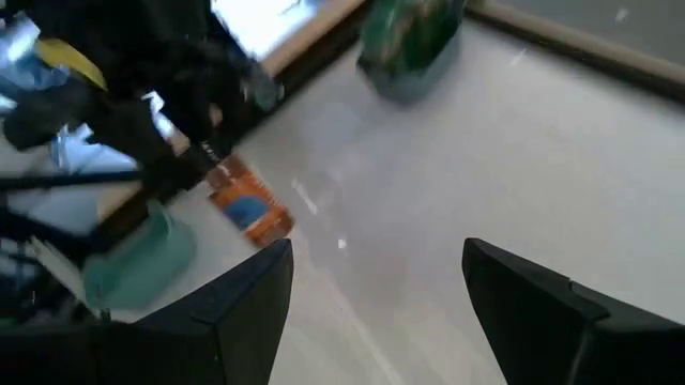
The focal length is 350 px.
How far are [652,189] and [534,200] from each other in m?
0.101

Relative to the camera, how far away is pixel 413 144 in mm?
465

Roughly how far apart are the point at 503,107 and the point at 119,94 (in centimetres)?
41.0

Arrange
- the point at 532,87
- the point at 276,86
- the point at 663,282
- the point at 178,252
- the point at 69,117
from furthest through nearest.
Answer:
1. the point at 276,86
2. the point at 178,252
3. the point at 532,87
4. the point at 663,282
5. the point at 69,117

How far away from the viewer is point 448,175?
1.383ft

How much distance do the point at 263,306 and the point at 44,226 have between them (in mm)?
665

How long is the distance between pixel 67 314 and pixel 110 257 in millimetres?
138

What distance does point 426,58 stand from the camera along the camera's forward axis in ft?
1.573

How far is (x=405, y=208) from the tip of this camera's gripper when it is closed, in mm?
320

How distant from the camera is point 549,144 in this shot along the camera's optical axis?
0.390 meters

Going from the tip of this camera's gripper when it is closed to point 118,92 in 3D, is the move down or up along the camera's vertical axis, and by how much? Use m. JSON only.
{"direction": "up", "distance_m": 0.092}

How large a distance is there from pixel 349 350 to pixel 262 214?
0.178 metres

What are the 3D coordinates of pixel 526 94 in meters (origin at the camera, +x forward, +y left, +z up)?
(0.434, -0.222, 0.124)

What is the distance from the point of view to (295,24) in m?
0.732

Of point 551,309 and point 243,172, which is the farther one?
point 243,172

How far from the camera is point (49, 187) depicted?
52.1 centimetres

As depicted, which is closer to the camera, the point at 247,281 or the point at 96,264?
the point at 247,281

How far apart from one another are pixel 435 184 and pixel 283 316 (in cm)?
35.3

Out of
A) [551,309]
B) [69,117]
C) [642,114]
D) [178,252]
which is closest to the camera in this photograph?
[551,309]

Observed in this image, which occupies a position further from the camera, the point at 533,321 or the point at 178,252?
the point at 178,252

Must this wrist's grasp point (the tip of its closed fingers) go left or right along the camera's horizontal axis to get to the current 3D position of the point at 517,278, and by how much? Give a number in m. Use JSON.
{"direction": "right", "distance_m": 0.027}

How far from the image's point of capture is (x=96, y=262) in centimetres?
53.7

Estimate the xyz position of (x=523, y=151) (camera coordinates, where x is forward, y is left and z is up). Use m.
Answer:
(0.399, -0.201, 0.049)

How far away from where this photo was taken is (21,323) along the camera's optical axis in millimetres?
601

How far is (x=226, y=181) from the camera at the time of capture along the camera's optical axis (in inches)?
11.57

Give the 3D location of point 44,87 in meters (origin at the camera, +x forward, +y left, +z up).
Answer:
(0.218, 0.194, 0.068)

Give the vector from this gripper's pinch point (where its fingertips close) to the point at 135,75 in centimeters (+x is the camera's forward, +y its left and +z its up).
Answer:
(14.9, 17.2, 10.7)
